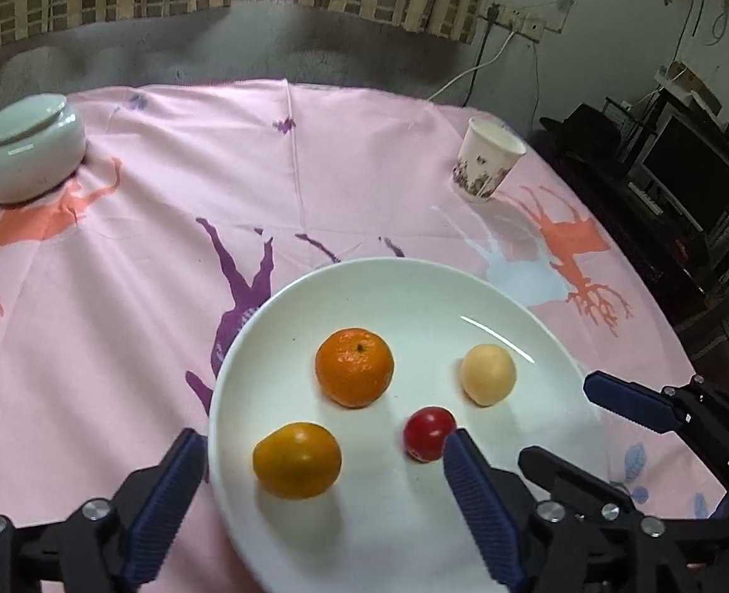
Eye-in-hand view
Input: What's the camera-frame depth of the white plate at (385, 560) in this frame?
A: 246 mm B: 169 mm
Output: B
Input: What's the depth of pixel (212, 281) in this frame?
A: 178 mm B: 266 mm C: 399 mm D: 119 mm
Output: B
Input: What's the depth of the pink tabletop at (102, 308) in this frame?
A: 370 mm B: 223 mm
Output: B
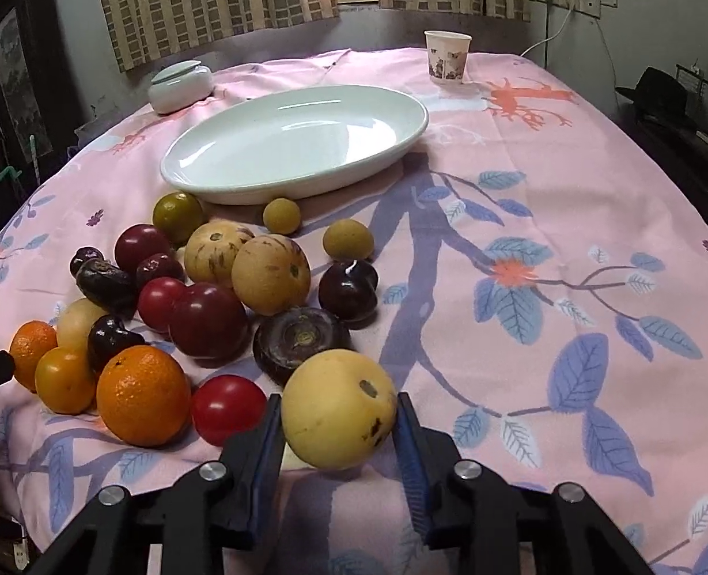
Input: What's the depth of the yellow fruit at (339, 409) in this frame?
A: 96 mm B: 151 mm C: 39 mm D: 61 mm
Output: A
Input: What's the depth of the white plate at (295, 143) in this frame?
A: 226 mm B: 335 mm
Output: B
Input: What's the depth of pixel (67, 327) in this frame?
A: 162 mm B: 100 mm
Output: A
